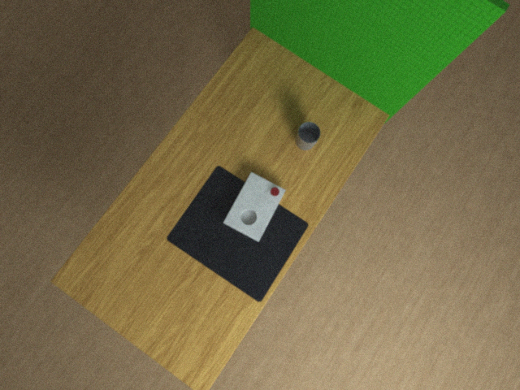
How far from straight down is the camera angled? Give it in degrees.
10
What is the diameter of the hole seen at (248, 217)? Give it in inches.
2.1
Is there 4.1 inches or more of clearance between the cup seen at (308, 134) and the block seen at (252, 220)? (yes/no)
Yes
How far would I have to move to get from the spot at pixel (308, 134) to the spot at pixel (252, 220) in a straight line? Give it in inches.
14.3
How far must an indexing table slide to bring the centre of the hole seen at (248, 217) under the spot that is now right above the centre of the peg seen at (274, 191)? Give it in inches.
4.7
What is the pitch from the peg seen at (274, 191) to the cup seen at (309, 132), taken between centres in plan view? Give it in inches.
8.7
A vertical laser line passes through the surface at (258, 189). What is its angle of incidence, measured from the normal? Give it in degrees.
0
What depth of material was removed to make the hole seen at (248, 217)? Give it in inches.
0.7
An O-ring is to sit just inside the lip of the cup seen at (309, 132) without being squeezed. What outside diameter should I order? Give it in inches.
2.8
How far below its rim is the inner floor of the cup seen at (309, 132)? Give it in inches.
3.0
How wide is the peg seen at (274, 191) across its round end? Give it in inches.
1.2
